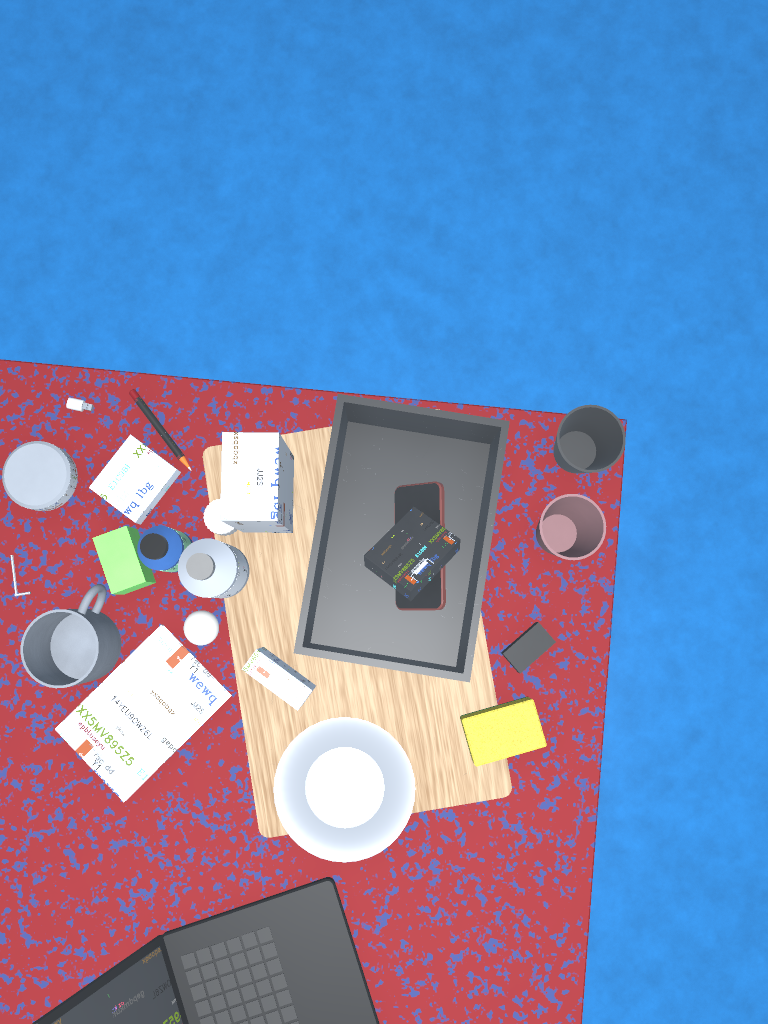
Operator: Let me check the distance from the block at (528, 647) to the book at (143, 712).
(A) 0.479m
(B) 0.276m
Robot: A
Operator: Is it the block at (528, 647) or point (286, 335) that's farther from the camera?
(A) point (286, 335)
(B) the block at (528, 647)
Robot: A
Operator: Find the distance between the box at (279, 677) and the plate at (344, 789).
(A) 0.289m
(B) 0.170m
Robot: B
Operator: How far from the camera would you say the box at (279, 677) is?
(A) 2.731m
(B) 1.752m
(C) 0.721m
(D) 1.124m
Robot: D
